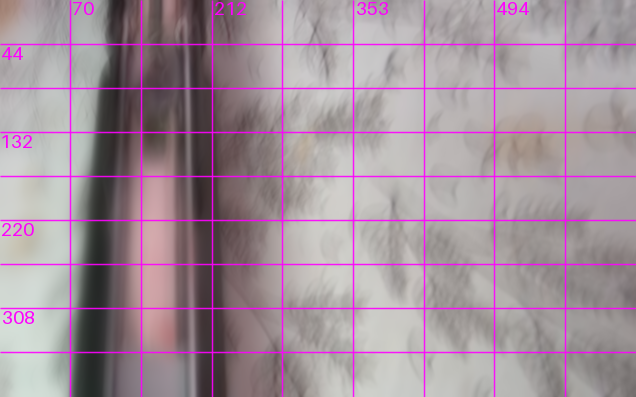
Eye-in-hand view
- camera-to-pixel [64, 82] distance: 171 millimetres.
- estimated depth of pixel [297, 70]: 156 millimetres.
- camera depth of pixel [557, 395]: 112 millimetres.
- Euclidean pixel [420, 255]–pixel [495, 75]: 45 millimetres.
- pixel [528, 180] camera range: 132 millimetres.
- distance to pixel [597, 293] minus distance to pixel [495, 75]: -26 millimetres.
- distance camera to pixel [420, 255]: 127 millimetres.
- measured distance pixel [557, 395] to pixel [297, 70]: 94 millimetres.
